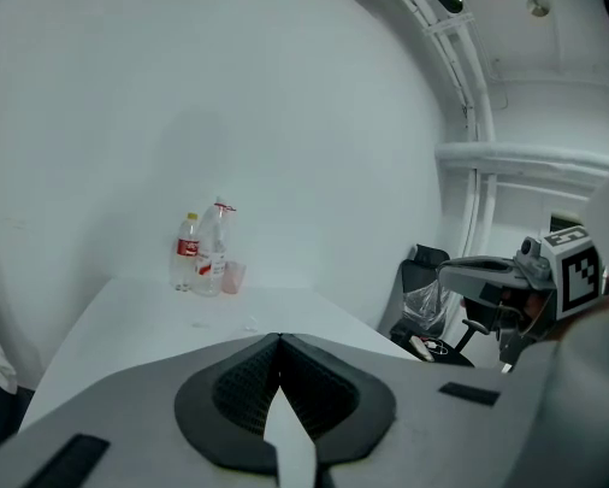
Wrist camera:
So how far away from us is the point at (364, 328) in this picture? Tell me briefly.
Maybe 578 mm.
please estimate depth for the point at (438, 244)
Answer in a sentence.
The camera is 1973 mm from the point at (438, 244).
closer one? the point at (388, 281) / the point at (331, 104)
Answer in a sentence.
The point at (331, 104) is closest.
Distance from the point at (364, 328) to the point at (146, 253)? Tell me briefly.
Best guess: 739 mm.
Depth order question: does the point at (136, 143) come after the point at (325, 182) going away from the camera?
no
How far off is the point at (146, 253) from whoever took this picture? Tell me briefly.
Approximately 425 mm.
